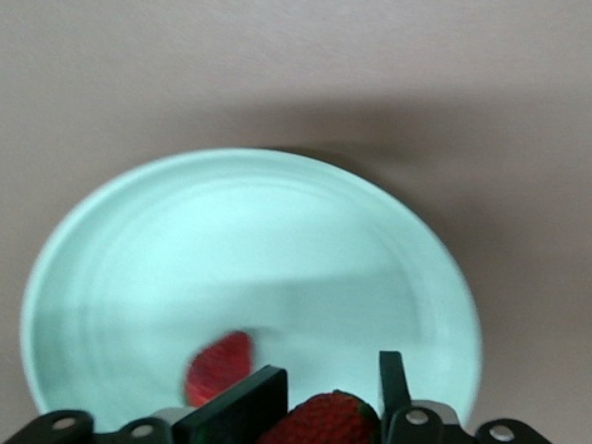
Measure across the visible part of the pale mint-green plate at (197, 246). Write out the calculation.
Real span ≈ 18.3 cm
Opposite edges: (26, 293), (464, 282)
Span in the image = √((464 − 26)² + (293 − 282)²) = 438 px
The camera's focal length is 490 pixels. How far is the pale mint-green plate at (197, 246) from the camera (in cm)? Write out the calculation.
Depth = focal length × real span / span in the image = 490 × 18.3 / 438 = 20.5 cm
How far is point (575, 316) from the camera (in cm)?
24.3
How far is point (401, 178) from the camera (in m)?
0.221
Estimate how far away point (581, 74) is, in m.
0.210
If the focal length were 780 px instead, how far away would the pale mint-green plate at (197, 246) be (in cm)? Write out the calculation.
Depth = focal length × real span / span in the image = 780 × 18.3 / 438 = 32.6 cm
